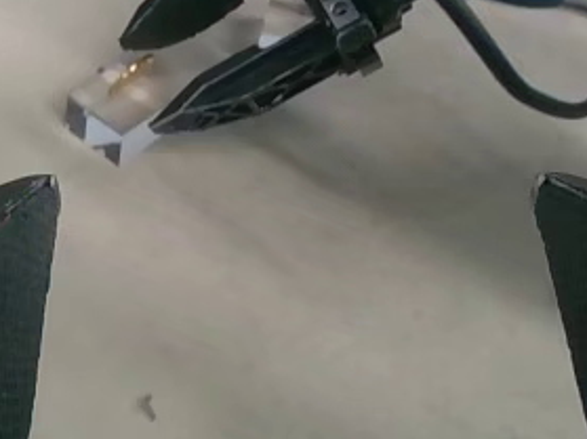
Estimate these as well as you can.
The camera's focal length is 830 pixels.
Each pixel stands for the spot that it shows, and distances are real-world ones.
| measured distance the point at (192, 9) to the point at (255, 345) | 12.6 centimeters. |
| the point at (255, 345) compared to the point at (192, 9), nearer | The point at (255, 345). |
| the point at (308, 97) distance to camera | 33.0 centimeters. |
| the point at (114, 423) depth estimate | 22.7 centimeters. |
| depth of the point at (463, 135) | 33.6 centimeters. |
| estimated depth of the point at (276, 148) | 30.8 centimeters. |
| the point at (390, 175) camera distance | 31.3 centimeters. |
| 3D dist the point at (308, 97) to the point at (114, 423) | 15.6 centimeters. |
